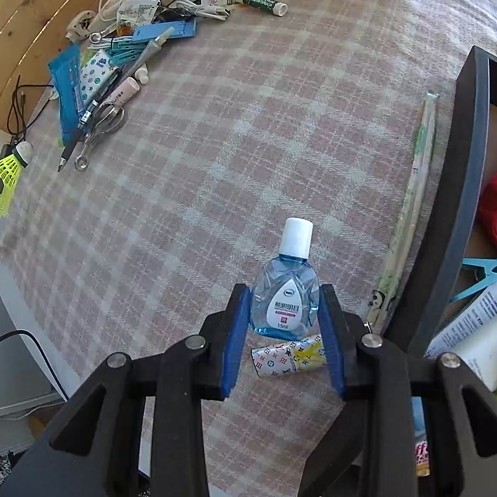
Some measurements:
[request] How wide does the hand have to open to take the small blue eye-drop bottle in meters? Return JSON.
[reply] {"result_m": 0.026}
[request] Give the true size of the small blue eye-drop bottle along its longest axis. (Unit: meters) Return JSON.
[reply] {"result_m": 0.054}
